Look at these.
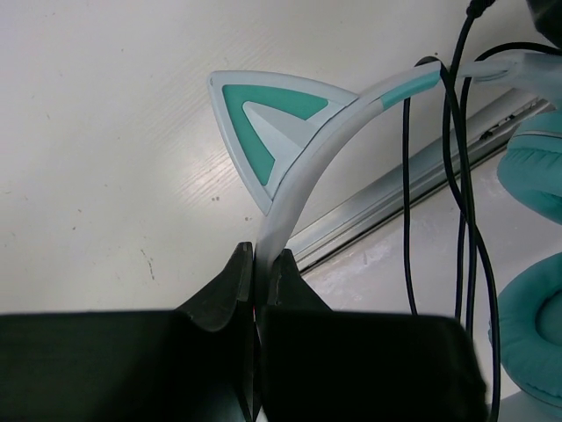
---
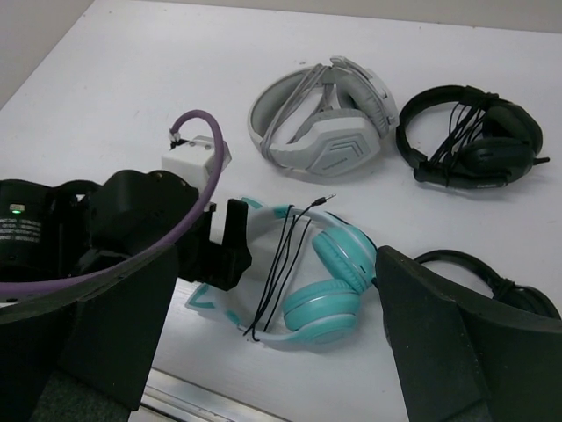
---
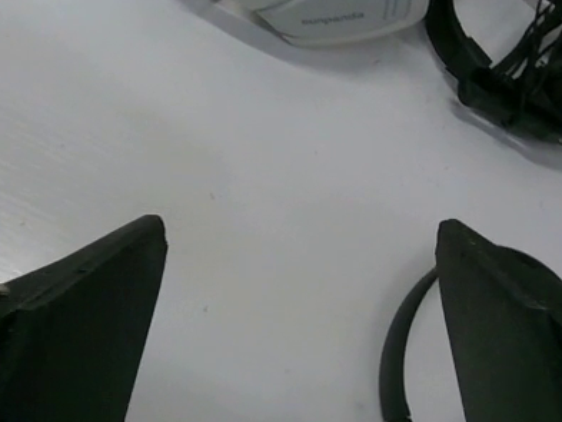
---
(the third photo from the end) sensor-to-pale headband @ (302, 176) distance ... 0.120 metres
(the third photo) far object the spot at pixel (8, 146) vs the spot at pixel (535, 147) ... the spot at pixel (535, 147)
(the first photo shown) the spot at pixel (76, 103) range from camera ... 0.375 metres
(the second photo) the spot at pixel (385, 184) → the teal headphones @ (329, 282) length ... 0.195 metres
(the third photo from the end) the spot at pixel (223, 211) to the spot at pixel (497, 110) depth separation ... 0.068 metres
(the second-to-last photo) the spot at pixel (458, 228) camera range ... 0.457 metres
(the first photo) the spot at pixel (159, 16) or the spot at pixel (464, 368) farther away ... the spot at pixel (159, 16)
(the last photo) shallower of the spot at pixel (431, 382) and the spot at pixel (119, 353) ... the spot at pixel (119, 353)
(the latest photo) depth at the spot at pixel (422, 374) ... 0.328 metres
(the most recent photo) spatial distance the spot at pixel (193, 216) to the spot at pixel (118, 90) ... 0.084 metres
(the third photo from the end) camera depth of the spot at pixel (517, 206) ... 0.327 metres
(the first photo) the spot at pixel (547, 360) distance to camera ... 0.147 metres
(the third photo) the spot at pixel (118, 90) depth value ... 0.319 metres
